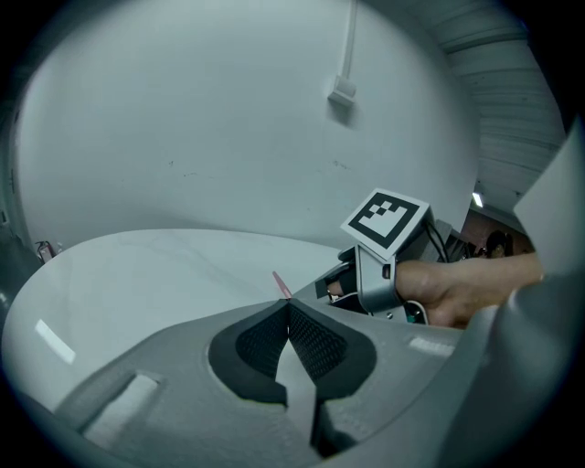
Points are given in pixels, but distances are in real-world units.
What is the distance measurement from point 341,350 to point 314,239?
523 millimetres

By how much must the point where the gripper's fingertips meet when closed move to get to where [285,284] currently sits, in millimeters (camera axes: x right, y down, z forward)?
(-19, 66, 191)

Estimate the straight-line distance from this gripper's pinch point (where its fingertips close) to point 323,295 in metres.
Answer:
0.034

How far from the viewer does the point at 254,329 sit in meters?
0.066

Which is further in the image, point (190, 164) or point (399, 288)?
point (190, 164)

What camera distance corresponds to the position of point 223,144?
1.231ft

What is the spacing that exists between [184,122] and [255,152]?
273 millimetres

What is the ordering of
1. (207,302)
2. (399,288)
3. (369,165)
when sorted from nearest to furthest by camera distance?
1. (399,288)
2. (207,302)
3. (369,165)

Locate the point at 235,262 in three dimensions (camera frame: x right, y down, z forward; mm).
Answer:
(-138, 77, 328)

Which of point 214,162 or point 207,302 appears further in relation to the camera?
point 214,162

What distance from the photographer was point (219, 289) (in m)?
0.242

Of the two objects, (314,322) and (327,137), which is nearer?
(314,322)

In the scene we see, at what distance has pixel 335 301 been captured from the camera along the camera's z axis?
121 mm

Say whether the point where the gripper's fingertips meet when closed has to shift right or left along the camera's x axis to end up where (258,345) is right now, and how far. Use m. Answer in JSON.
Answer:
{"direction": "left", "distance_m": 0.027}

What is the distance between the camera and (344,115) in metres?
0.401

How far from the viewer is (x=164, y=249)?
0.290 metres

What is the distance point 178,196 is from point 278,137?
0.398 metres

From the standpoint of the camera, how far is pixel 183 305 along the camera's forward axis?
183 millimetres

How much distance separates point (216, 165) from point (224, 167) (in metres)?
0.029

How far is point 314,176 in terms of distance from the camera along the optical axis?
475 millimetres

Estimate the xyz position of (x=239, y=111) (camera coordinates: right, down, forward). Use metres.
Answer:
(-0.162, -0.385, 0.343)

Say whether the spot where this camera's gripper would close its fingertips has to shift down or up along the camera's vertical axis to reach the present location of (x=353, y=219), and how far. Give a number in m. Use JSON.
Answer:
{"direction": "up", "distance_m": 0.066}

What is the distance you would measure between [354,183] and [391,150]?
26.5 centimetres

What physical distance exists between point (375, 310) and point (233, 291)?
24.4 centimetres

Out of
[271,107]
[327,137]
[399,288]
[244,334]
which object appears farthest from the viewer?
[327,137]

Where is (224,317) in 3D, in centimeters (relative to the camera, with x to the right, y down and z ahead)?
(-4.0, 5.2, 7.1)

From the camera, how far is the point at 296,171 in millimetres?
456
